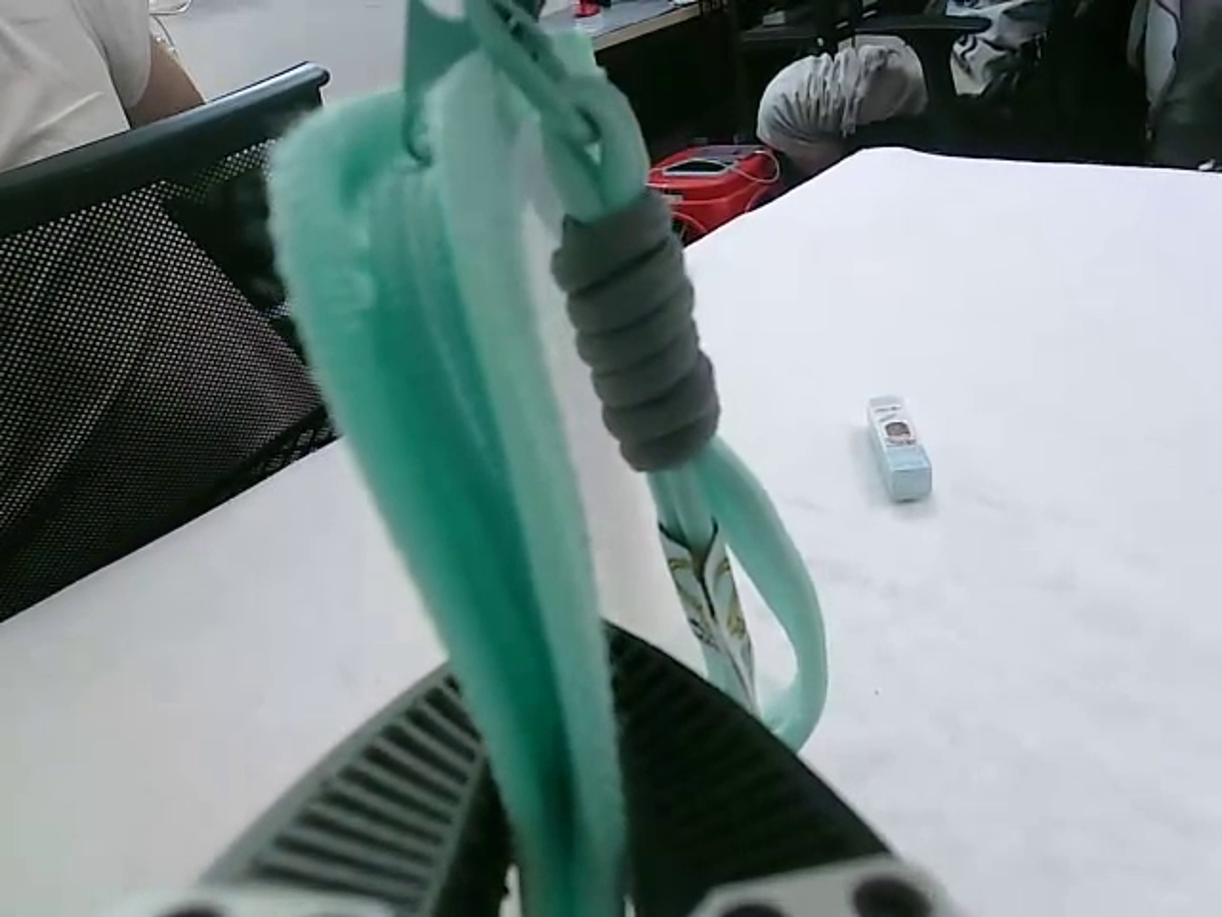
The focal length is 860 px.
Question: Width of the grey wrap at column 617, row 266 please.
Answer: 1.5 centimetres.

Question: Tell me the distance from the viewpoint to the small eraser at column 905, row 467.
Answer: 30.7 centimetres.

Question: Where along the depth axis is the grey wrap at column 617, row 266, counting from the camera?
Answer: 10.4 centimetres.

